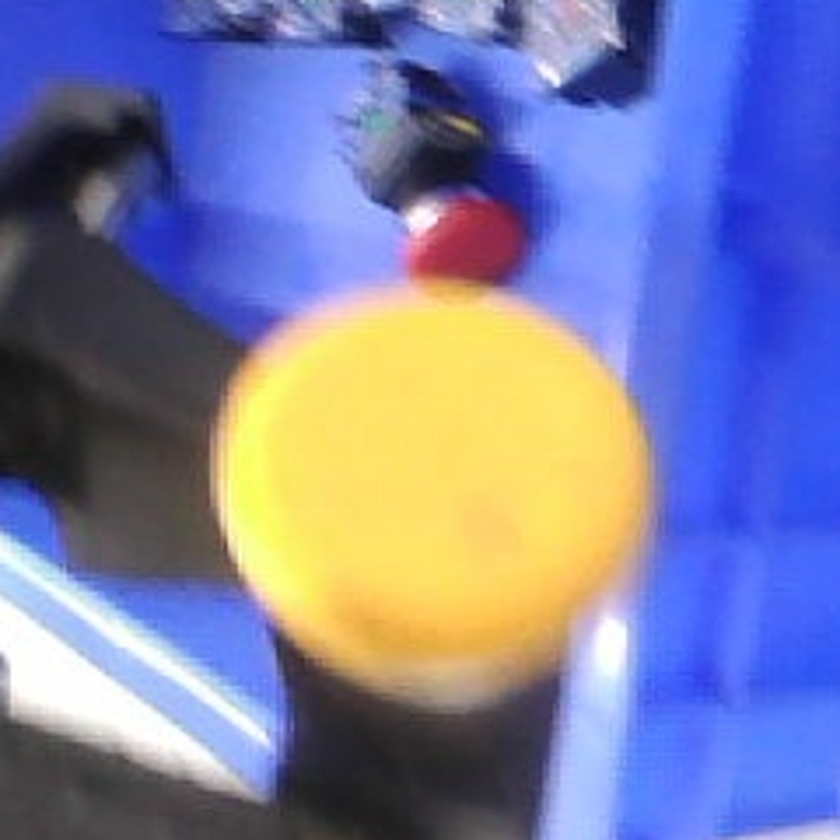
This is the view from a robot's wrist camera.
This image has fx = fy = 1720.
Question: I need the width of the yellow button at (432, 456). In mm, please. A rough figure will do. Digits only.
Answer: 38

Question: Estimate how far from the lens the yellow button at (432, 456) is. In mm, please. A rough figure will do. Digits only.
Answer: 153

